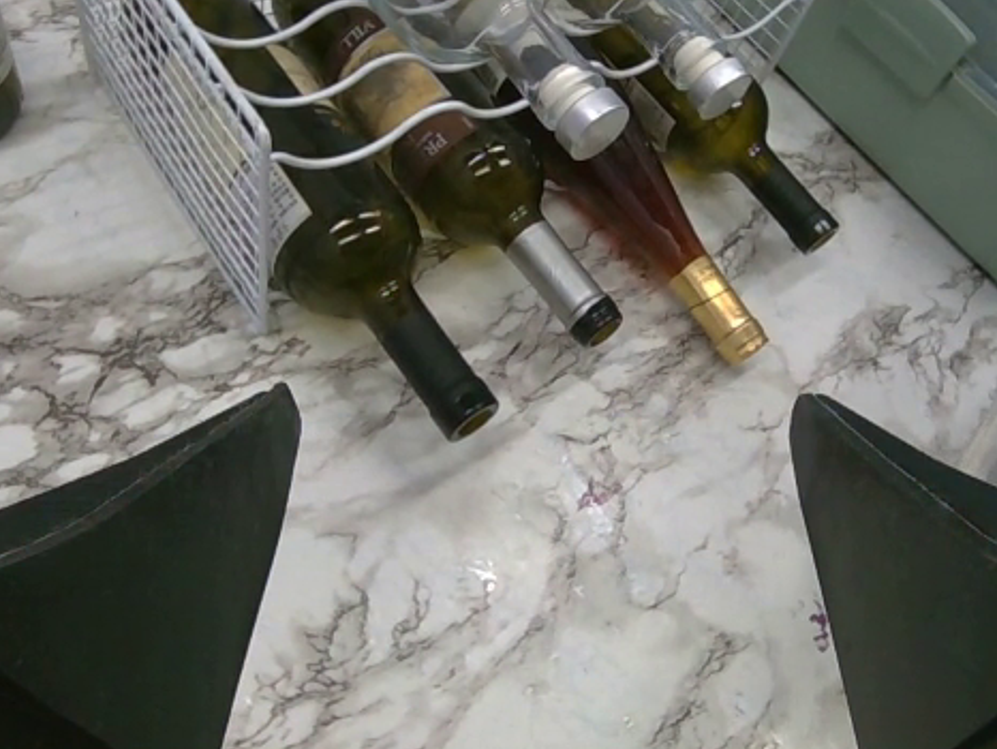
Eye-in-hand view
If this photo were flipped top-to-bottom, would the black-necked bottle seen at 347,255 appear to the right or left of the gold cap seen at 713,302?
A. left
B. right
A.
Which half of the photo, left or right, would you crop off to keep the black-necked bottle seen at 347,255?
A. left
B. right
B.
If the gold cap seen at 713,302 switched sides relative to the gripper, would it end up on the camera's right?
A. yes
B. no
B.
